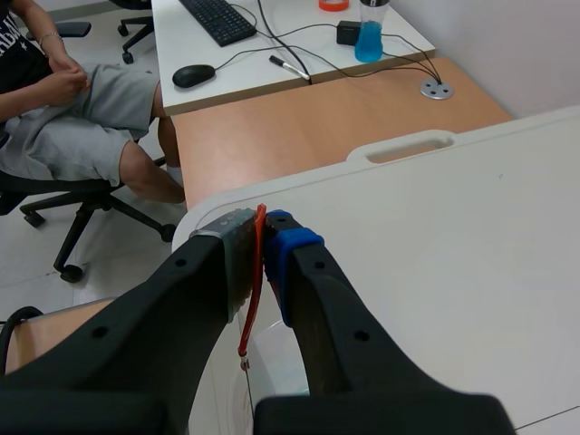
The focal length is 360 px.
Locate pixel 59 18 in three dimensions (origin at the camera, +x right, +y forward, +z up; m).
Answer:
(-1.713, 2.538, 1.429)

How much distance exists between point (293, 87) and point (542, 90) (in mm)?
512

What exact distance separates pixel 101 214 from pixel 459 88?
4.569ft

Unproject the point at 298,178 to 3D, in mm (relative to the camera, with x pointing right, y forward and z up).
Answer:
(3, 378, 40)

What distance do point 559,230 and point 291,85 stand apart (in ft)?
2.166

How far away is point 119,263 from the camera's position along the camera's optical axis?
1340 mm

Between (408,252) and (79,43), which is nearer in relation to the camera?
(408,252)

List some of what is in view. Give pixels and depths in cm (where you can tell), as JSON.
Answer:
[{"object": "brown wooden desk", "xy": [317, 128], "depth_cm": 75.0}, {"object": "seated person", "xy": [76, 118], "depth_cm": 100.1}, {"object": "thin orange handle", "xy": [256, 281]}]

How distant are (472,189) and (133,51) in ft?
8.141

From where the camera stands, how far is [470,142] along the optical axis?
0.400 meters

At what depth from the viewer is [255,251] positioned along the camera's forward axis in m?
0.124

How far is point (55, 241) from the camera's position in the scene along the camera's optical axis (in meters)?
1.408

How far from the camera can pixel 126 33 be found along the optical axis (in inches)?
92.40

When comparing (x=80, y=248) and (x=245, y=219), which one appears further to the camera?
(x=80, y=248)

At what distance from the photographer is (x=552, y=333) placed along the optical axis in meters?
0.281

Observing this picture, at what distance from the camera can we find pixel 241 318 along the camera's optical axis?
29.6 cm

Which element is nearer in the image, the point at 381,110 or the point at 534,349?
the point at 534,349

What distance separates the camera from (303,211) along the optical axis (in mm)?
355
